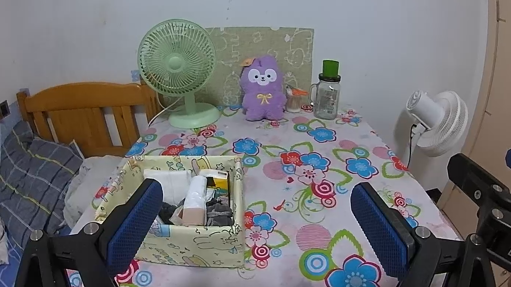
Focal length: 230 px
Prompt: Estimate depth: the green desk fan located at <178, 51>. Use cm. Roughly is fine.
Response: Around 54 centimeters.

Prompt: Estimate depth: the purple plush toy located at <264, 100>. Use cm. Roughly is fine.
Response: Around 69 centimeters.

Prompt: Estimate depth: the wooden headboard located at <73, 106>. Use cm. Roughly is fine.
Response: Around 78 centimeters.

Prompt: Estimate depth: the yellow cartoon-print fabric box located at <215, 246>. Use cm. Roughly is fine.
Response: Around 24 centimeters.

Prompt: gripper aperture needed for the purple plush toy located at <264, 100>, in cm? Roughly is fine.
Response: Just about 12 centimeters.

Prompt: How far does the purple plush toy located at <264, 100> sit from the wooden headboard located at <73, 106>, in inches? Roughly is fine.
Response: Around 33 inches, point to point.

